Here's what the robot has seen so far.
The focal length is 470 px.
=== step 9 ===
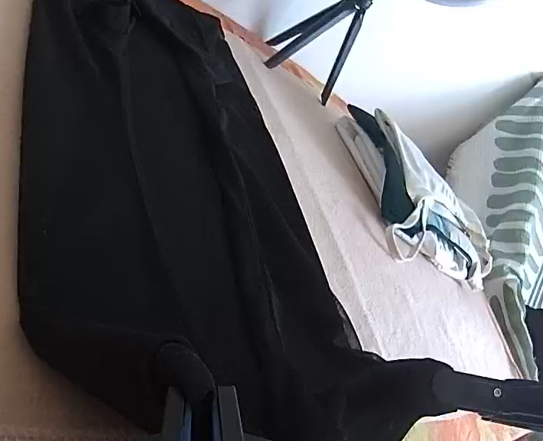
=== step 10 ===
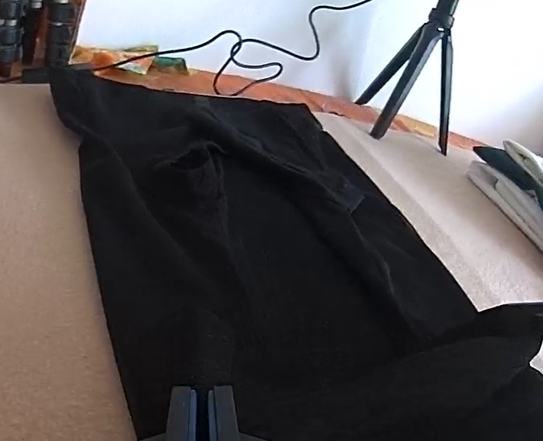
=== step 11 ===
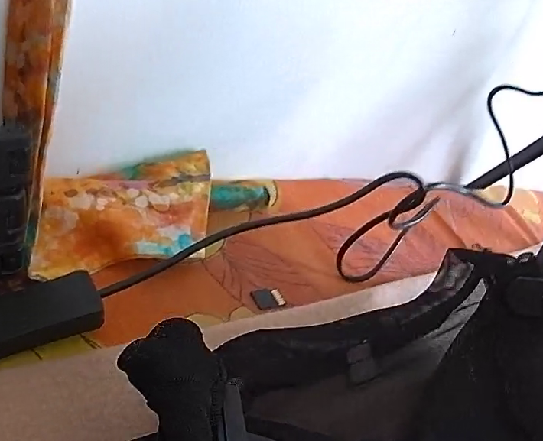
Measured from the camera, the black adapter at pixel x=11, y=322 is 13.2 cm away.
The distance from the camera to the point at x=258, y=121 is 24.2 cm.
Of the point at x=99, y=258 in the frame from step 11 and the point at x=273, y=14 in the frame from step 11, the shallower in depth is the point at x=99, y=258 in the frame from step 11.
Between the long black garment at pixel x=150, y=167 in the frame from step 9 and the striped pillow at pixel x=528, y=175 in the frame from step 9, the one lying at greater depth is the striped pillow.
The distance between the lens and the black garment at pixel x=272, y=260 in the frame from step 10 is 23.3 cm.
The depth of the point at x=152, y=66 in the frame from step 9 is 32.6 cm.
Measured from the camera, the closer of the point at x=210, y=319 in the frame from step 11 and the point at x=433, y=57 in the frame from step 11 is the point at x=210, y=319 in the frame from step 11.
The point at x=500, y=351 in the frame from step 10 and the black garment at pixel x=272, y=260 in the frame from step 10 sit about 12.3 cm from each other.
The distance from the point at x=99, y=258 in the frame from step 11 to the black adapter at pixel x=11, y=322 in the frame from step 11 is 4.5 cm.
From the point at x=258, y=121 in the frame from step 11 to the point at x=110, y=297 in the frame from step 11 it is 12.4 cm.
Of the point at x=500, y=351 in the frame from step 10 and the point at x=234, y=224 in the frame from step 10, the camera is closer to the point at x=500, y=351 in the frame from step 10.
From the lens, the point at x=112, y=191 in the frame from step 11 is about 19.0 cm away.
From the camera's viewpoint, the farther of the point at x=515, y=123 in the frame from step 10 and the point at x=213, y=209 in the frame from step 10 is the point at x=515, y=123 in the frame from step 10.
